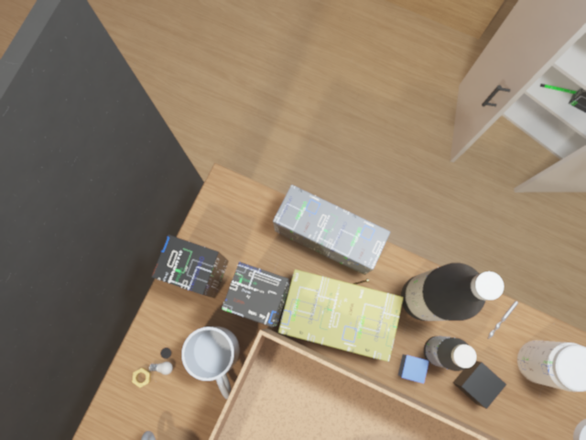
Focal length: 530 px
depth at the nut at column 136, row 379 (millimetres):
844
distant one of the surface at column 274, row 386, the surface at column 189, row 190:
surface at column 189, row 190
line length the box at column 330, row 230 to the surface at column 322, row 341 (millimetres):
168
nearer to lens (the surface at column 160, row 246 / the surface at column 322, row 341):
surface at column 322, row 341
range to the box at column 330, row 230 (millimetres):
800
